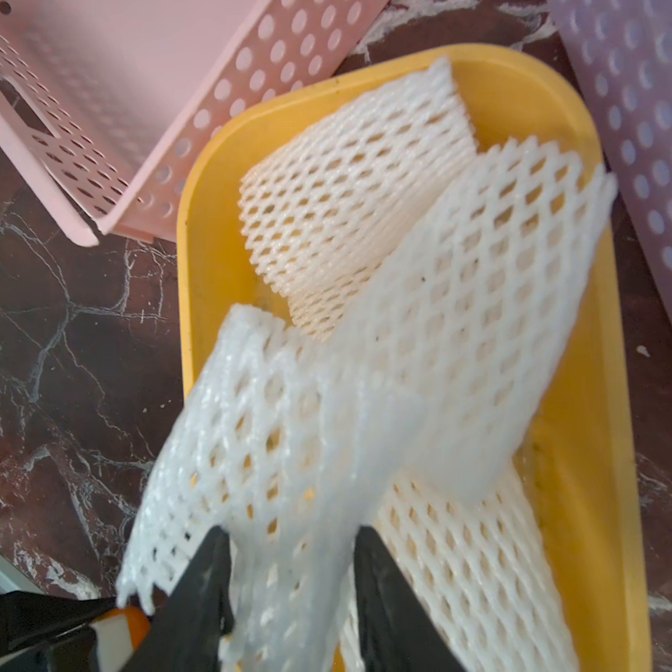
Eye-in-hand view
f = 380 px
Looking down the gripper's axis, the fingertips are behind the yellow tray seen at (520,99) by 0.10m.
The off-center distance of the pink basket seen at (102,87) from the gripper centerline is 0.14m left.
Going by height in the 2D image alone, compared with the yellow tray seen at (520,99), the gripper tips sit lower.
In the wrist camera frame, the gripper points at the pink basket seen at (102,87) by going up.
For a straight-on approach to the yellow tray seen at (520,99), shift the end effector 0.08m right and 0.10m up.
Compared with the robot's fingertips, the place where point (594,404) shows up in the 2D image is higher.
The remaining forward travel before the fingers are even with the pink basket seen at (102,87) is 0.26m.
